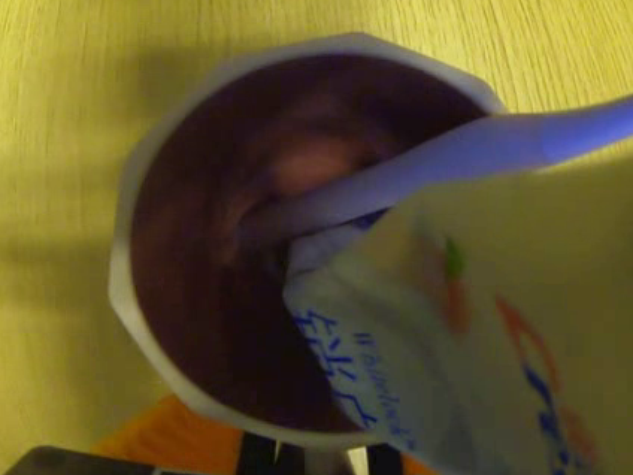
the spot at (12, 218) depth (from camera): 6 inches
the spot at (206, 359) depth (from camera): 4 inches
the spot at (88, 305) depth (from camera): 6 inches
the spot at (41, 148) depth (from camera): 6 inches
